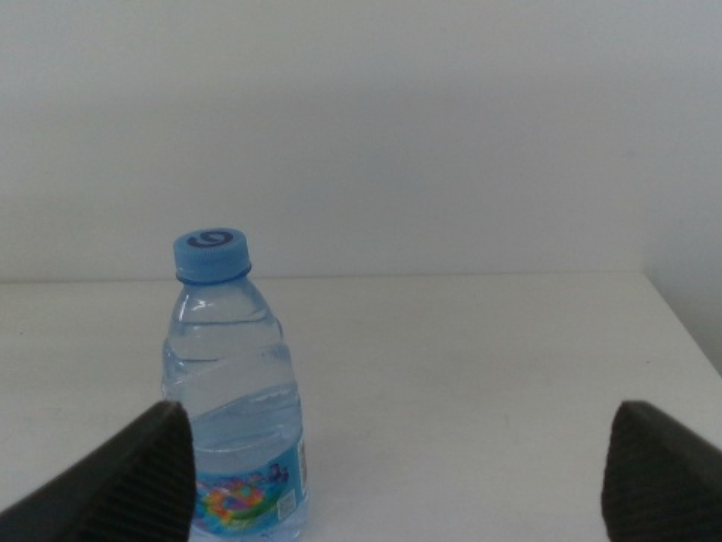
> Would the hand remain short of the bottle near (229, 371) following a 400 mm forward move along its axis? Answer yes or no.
No.
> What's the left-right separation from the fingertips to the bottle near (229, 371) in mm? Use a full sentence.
The side-to-side move that centers the gripper on the bottle near (229, 371) is 67 mm to the left.
